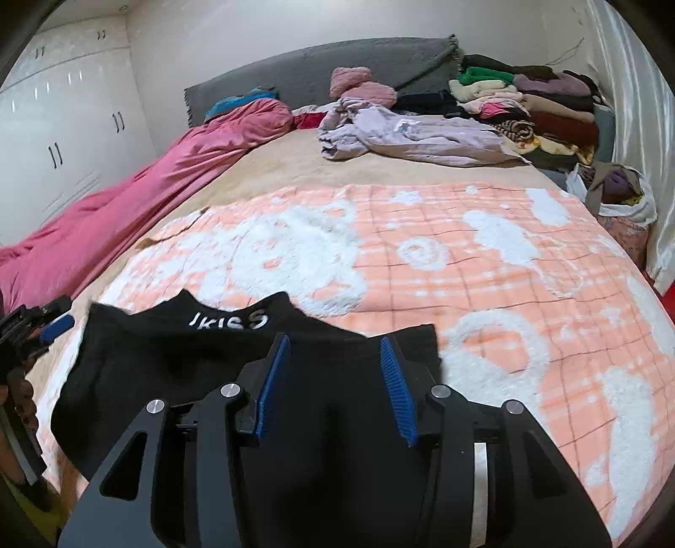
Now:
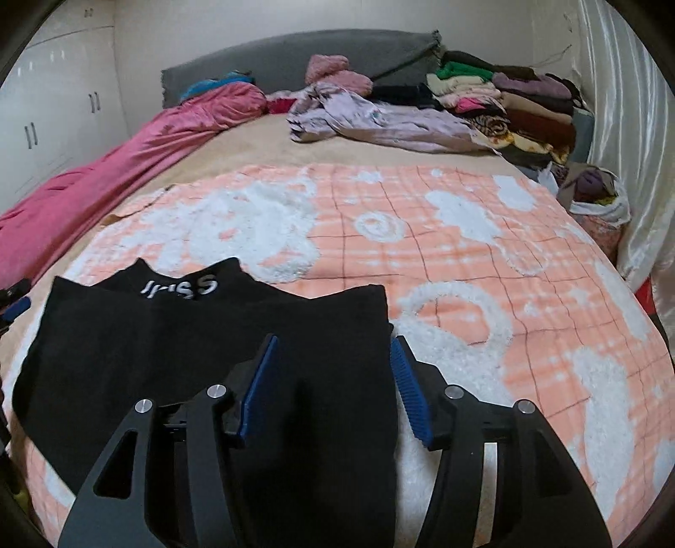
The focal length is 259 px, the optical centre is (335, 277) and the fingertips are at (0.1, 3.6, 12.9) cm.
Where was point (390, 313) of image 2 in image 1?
[438, 347]
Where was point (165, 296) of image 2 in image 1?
[213, 329]
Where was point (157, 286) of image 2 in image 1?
[205, 318]
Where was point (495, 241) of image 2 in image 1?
[533, 263]
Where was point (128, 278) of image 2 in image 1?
[173, 309]
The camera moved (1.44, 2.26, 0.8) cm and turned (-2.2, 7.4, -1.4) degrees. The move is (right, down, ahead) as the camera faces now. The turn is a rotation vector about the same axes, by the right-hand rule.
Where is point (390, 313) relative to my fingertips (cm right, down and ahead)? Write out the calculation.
Match in image 1: (438, 347)
Lens distortion: too large to triangulate
Depth by eye ≈ 20.5 cm
Right of the camera ≈ 4.4 cm
Down from the camera ≈ 3.0 cm
From the fingertips = (right, down, depth) - fingertips = (4.4, 3.0, 20.5) - (0.1, 3.6, 12.9) = (4.3, -0.6, 7.6) cm
Would closing now pinch that exact spot? no
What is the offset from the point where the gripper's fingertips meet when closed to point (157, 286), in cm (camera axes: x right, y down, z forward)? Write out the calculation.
Match in image 1: (205, 318)
Lens distortion: too large to triangulate
Depth by eye ≈ 22.5 cm
Right of the camera ≈ -18.6 cm
Down from the camera ≈ 0.9 cm
From the fingertips = (right, down, depth) - fingertips = (-18.6, 0.9, 22.5) - (0.1, 3.6, 12.9) = (-18.7, -2.7, 9.6) cm
Would closing now pinch that exact spot? no
